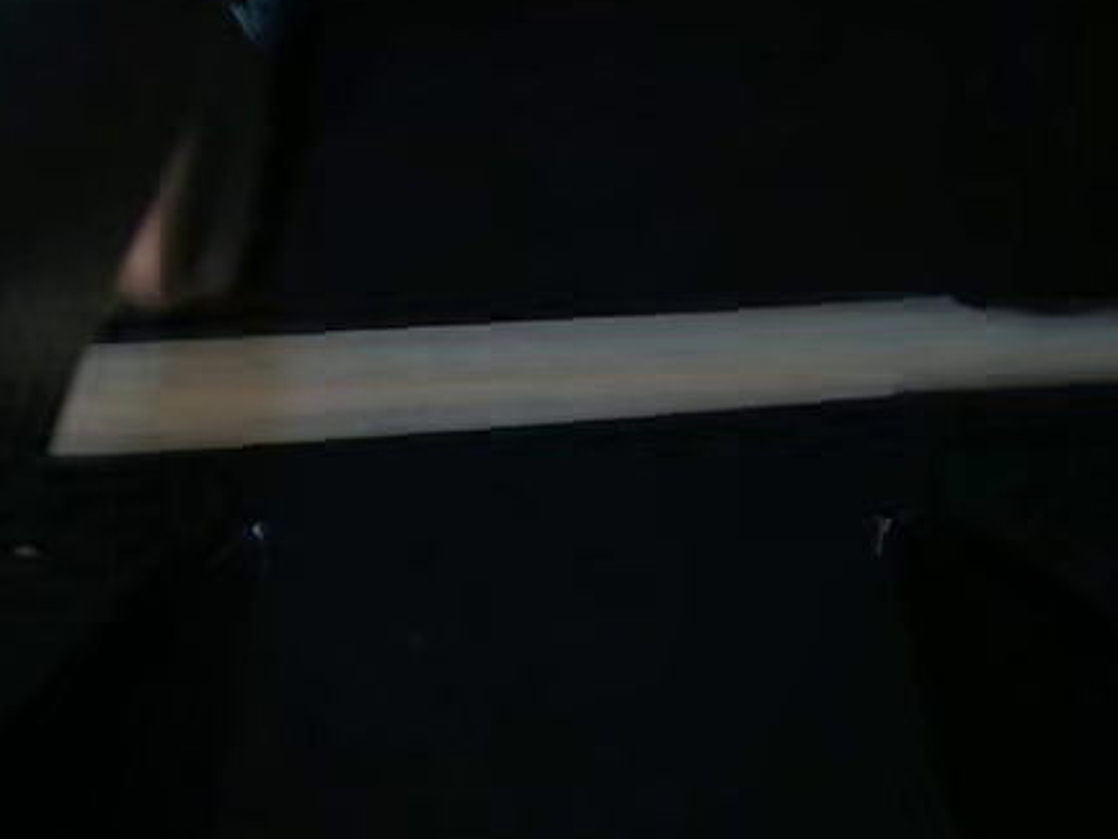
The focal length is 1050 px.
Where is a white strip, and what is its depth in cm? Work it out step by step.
Location: (435, 378)
Opposite edges: (681, 315), (687, 410)
Size in the image = √((687 − 681)² + (410 − 315)²) = 95 px
Real size ≈ 5.3 cm
Depth = focal length × real size ÷ size in the image = 1050 × 5.3 ÷ 95 = 58.6 cm
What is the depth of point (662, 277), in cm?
56.3
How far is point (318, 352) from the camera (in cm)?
56.3
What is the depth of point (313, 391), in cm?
56.7
